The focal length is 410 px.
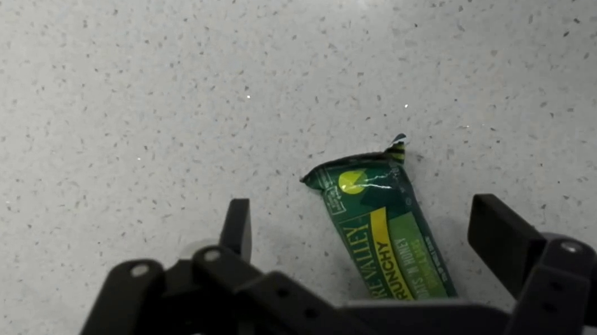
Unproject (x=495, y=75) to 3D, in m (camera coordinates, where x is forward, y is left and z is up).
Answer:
(0.207, -0.098, 0.046)

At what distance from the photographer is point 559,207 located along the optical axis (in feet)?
0.69

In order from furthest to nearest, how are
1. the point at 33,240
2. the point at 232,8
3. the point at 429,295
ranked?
the point at 33,240, the point at 232,8, the point at 429,295

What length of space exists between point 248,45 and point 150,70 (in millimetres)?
59

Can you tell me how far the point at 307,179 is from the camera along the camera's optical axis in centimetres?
20.9

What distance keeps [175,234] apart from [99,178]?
0.189 feet

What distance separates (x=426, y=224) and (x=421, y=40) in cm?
9.3

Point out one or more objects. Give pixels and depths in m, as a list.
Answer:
- bar (372, 210): 0.198 m

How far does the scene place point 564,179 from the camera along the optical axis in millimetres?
208

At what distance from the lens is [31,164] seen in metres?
0.25

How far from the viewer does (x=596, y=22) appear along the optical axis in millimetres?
199

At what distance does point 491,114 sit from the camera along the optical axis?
209 millimetres

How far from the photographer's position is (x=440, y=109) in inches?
8.35

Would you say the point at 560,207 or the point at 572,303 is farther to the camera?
the point at 560,207

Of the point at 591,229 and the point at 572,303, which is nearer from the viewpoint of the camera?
the point at 572,303

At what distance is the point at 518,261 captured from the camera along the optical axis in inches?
5.08

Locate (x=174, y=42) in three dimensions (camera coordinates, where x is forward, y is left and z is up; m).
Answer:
(0.227, 0.070, 0.071)
